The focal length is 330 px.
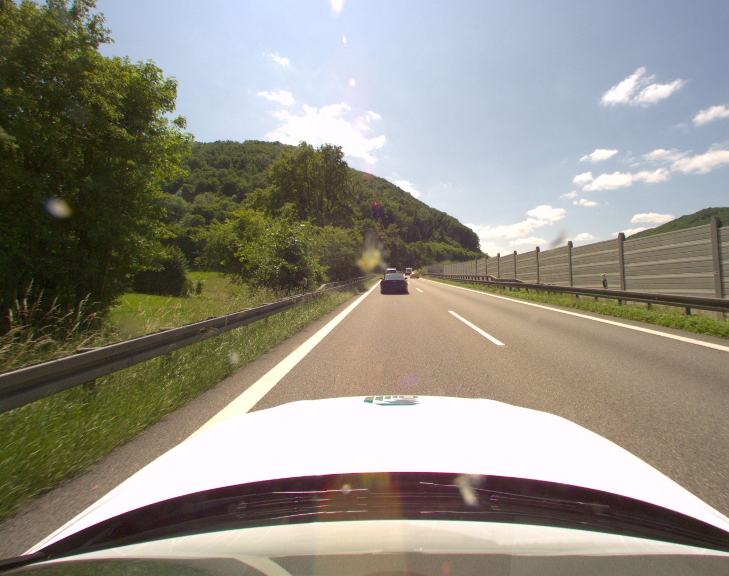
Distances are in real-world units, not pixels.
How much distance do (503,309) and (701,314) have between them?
18.9ft

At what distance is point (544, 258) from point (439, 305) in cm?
1010

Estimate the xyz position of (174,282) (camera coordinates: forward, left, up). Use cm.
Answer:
(5464, 2954, 96)

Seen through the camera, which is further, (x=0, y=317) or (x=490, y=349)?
(x=0, y=317)

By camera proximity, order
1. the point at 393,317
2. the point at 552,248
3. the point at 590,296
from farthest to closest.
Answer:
the point at 552,248 > the point at 590,296 > the point at 393,317

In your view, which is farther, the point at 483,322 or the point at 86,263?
the point at 86,263

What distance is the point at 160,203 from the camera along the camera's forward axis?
36.8 feet

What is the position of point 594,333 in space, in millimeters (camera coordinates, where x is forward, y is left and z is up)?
(7546, -5410, -1057)

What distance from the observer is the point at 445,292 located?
23.1m

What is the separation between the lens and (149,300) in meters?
42.6

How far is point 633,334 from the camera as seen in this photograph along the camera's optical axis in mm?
7311

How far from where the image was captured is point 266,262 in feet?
57.3

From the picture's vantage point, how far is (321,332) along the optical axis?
28.6ft

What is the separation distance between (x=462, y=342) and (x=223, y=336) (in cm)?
472

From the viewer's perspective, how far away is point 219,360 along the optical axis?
517 cm

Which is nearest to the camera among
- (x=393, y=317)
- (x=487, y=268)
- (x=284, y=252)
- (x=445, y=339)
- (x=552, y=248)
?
(x=445, y=339)

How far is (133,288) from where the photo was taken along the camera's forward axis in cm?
1439

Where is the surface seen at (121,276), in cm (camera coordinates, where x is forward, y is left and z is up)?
(1255, 861, 42)

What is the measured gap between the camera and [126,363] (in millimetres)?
4055

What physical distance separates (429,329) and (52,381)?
7089 millimetres

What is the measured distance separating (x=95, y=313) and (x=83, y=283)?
3.44ft

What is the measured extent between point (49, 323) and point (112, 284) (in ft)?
7.30
